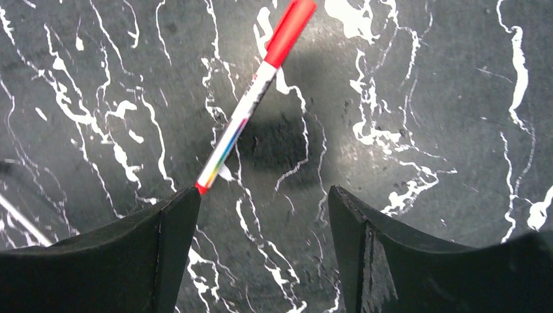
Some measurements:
Input: More than 20 inches between the camera and pixel (295, 252)?
1) No
2) Yes
Output: 1)
Input: Given pixel (72, 88) and pixel (179, 239), return the one closer to the camera.
1) pixel (179, 239)
2) pixel (72, 88)
Output: 1)
Input: For this image, determine the depth of pixel (188, 176).
1) 8.1 inches
2) 4.8 inches
Output: 1)
Input: Give the 3D distance separating pixel (295, 252) and pixel (244, 68).
1) 5.5 inches
2) 10.6 inches
Output: 1)
Input: Tell me the distance from the viewpoint to pixel (244, 68).
1) 14.3 inches
2) 7.1 inches
Output: 2)
